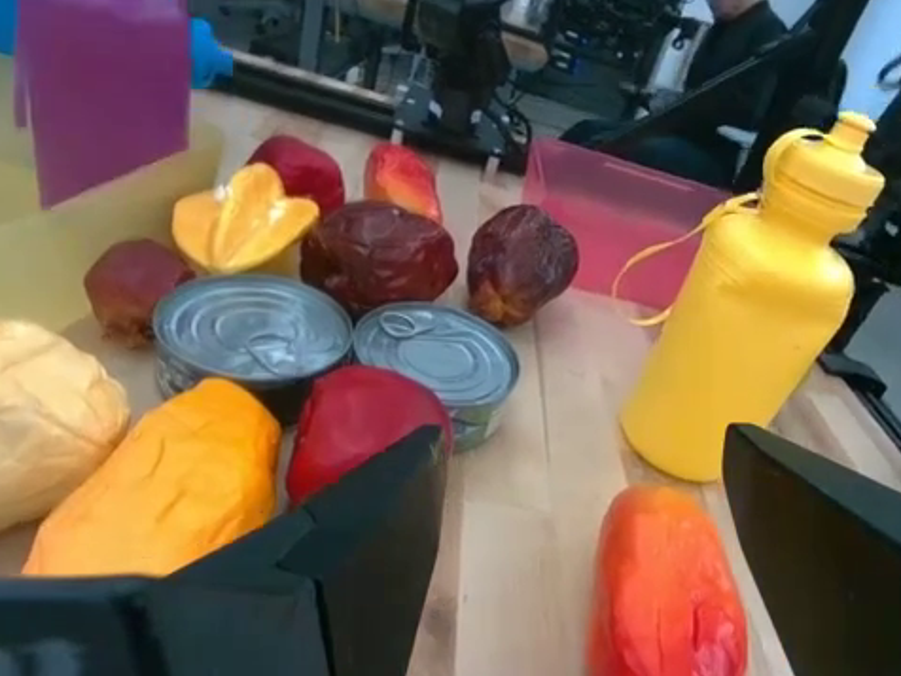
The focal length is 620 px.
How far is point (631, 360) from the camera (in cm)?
43.0
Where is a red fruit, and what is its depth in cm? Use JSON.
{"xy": [139, 271], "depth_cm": 28.5}
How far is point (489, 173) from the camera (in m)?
0.670
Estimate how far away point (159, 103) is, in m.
0.323
